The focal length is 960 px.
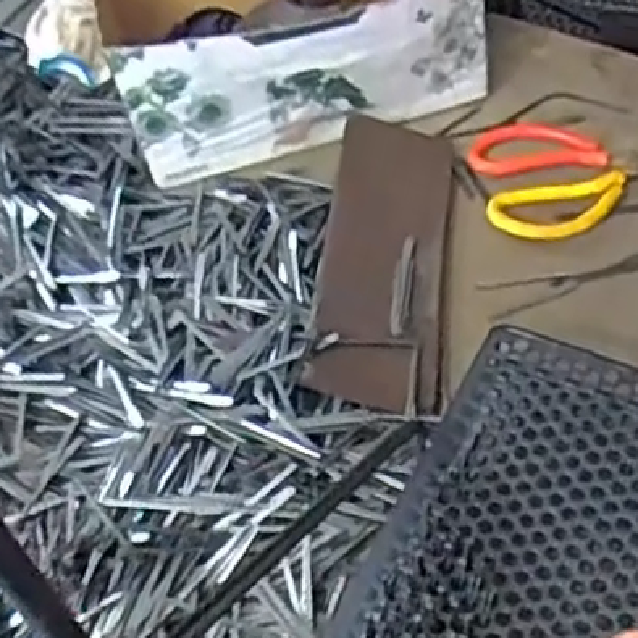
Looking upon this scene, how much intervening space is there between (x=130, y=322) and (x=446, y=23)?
1.055 feet

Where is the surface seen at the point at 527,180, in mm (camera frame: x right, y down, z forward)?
(154, -101, 718)

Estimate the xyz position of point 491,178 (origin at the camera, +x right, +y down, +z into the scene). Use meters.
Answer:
(0.130, -0.104, 0.731)

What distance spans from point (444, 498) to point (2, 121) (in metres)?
0.52

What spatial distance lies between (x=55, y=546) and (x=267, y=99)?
0.38 metres

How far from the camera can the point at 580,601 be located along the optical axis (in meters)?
0.44

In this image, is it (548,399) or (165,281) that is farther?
(165,281)

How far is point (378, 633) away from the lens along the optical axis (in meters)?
0.43

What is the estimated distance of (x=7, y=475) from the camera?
594 mm

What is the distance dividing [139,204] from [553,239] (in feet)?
1.03

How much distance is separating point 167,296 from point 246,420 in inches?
5.12

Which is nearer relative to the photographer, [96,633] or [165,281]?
[96,633]

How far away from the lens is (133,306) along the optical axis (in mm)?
664

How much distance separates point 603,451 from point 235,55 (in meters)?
0.40

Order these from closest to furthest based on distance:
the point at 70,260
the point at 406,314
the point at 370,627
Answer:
the point at 370,627, the point at 406,314, the point at 70,260

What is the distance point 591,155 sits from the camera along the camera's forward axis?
2.410ft

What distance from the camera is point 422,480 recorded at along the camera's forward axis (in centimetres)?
48.6

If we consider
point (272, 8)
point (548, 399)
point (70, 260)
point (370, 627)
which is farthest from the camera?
point (272, 8)

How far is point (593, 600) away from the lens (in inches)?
17.17

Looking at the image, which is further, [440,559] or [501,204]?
[501,204]

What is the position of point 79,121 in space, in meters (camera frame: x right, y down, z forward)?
(-0.193, -0.157, 0.820)

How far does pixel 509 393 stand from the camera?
0.52 metres

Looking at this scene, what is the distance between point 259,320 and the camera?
0.65m
